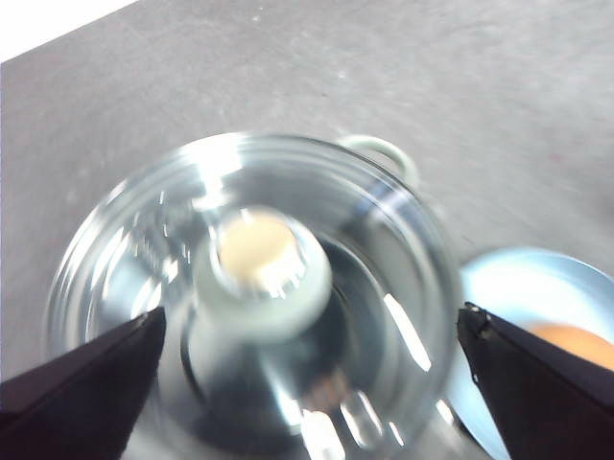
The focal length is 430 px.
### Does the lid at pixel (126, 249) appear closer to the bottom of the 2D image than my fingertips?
no

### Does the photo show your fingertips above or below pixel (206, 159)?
below

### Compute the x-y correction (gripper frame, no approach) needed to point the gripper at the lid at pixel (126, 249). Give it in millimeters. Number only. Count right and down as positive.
(-121, 38)

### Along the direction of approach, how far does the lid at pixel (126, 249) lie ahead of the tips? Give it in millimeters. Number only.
144

